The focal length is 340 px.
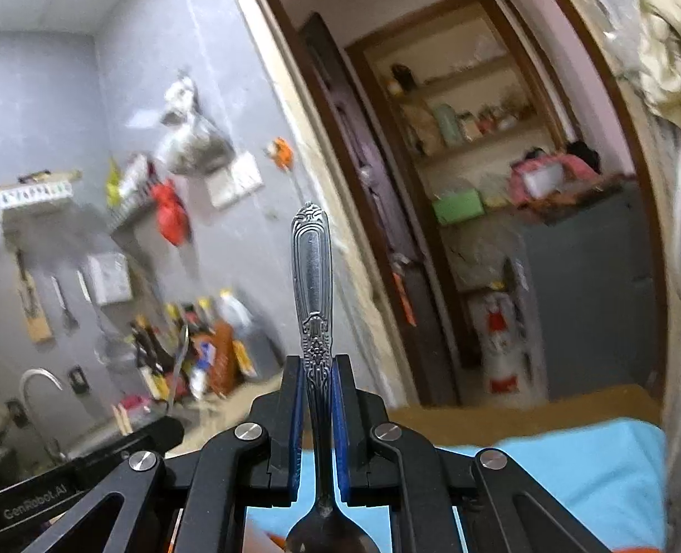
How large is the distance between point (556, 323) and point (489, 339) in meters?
0.666

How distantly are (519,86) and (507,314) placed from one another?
49.47 inches

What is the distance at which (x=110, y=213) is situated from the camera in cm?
92.5

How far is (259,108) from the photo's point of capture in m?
0.730

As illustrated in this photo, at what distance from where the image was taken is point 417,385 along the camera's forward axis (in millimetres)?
835

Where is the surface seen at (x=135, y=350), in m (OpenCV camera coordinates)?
(-0.619, 0.226, 0.890)

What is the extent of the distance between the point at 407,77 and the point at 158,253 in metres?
1.620

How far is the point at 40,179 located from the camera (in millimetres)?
680

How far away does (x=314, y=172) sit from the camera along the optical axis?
0.724 metres

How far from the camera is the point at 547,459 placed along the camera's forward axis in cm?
25.6

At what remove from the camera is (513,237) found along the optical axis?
0.984m

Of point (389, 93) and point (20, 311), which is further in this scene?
point (389, 93)

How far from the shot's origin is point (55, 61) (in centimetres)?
79.0

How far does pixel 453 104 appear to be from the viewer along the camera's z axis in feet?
5.622

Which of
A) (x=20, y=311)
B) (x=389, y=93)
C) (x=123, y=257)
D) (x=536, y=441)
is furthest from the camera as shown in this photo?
(x=389, y=93)

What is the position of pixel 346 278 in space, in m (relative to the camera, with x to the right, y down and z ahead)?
(0.014, 0.005, 0.761)

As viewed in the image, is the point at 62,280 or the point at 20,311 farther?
the point at 62,280

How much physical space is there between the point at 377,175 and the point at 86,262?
44.96 inches

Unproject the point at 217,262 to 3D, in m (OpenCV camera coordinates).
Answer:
(-0.342, -0.039, 0.910)

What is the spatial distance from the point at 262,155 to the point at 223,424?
0.613m

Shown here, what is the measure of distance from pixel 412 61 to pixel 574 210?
1431 millimetres

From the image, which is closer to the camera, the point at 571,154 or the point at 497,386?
the point at 571,154

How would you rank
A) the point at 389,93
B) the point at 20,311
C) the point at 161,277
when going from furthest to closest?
the point at 389,93, the point at 161,277, the point at 20,311
